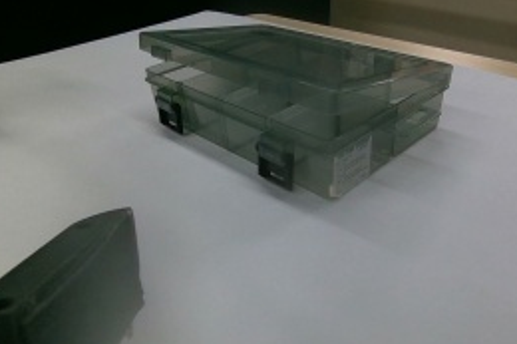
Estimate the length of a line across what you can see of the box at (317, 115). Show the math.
True size: about 21.1 cm
Edges: (147, 79), (419, 137)
Apparent size = sqrt((419 - 147)^2 + (137 - 79)^2) = 278 px
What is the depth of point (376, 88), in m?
0.25
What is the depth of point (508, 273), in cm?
20.4
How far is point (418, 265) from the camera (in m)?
0.21
